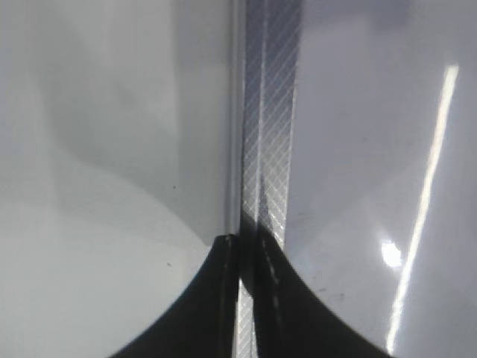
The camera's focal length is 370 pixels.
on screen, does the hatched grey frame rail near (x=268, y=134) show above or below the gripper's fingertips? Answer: above
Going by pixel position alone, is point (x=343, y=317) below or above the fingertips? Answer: below
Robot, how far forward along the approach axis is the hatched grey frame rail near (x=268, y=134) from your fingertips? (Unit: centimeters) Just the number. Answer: 1.1
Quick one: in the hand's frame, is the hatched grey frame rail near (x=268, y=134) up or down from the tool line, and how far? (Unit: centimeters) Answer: 4.5 up
